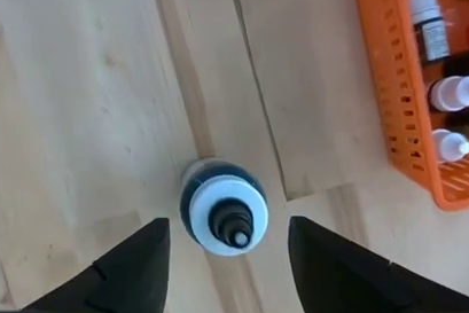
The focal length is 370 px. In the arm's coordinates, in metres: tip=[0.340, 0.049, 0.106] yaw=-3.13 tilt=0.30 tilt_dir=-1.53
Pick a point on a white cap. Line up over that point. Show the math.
White cap: at (458, 91)
Going straight down, the gripper lands at: (233, 228)
Error right in the picture ≈ 0.117 m
Error up in the picture ≈ 0.056 m
Picture right, in the arm's axes = (cos(yaw), sin(yaw)) = (cos(-3.13), sin(-3.13)) = (-1.000, -0.012)
Picture up, in the arm's axes = (-sin(yaw), cos(yaw)) = (0.012, -1.000)
Move = error right × picture right + error up × picture up = 0.117 × (-1.000, -0.012) + 0.056 × (0.012, -1.000) = (-0.116, -0.057) m
Target = tip + move = (0.340, 0.049) + (-0.116, -0.057) = (0.224, -0.008) m
Length of the move = √((-0.116)² + (-0.057)²) = 0.129 m
Lined up already (within 0.02 m)? 0.129 ≥ 0.02, so no
